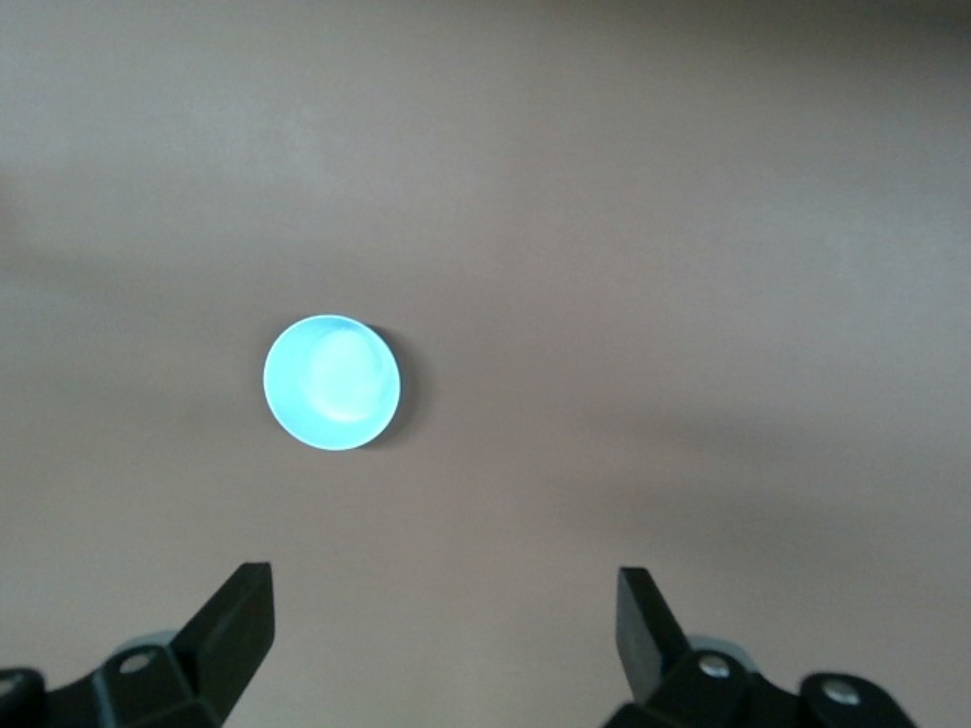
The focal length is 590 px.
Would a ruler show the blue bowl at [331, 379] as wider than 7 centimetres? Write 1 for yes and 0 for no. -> 1
